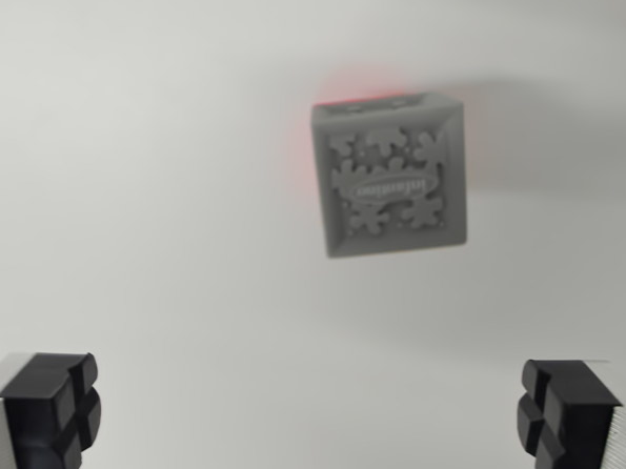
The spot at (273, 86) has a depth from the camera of 0.294 m.
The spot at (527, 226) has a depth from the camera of 0.317 m.
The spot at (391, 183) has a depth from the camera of 0.201 m.
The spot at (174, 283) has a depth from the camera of 0.330 m.
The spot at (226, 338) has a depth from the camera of 0.341 m.
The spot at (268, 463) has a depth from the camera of 0.370 m.
